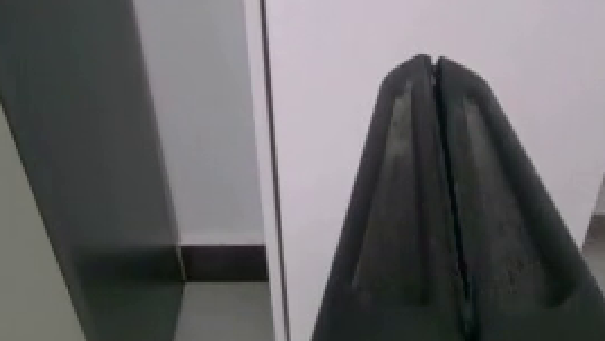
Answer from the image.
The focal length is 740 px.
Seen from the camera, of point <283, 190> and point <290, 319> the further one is point <290, 319>.
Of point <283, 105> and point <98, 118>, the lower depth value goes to point <283, 105>.
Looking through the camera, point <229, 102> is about 849 mm away.
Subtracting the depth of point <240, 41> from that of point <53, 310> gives -123 mm.
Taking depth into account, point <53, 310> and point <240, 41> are 314 mm apart.
